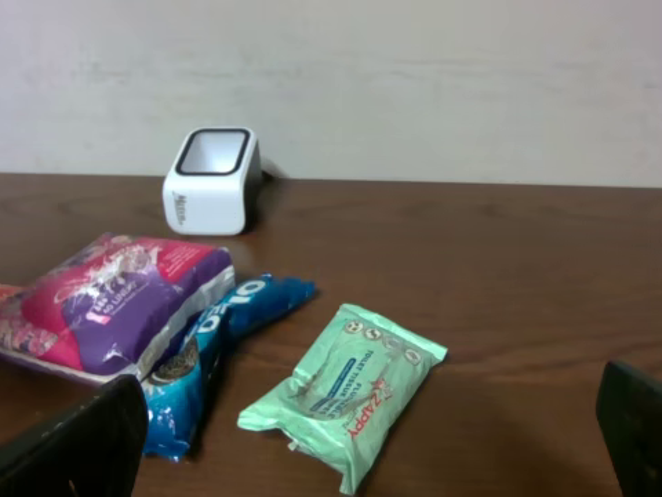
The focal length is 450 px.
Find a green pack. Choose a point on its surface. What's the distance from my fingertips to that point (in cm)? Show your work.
Where the fingertips would meet: at (361, 411), depth ≈ 9.5 cm
Green pack: at (334, 406), depth ≈ 25.7 cm
Ahead = object depth − fingertip depth = 25.7 − 9.5 = 16.2 cm
Right of the fingertips ≈ -1.6 cm
Down from the fingertips ≈ 5.7 cm
Distance = √(ahead² + right² + down²) = √(16.2² + (-1.6)² + 5.7²) = 17.2 cm
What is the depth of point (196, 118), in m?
0.598
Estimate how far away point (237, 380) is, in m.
0.317
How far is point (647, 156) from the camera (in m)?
0.560
